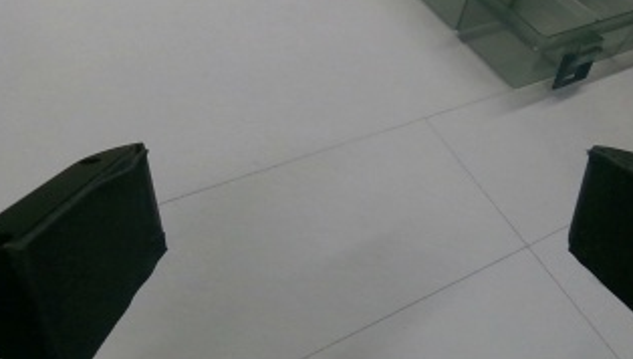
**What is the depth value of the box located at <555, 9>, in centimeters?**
Looks like 27.5cm.

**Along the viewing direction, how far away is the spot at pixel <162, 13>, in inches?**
Estimated at 11.5in.

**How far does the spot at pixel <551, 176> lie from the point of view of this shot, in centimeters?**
Roughly 23.3cm.

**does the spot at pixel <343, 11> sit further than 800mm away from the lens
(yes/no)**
No

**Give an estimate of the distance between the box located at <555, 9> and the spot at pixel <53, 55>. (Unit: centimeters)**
Around 30.5cm, point to point.

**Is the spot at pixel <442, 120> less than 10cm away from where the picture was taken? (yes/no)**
No

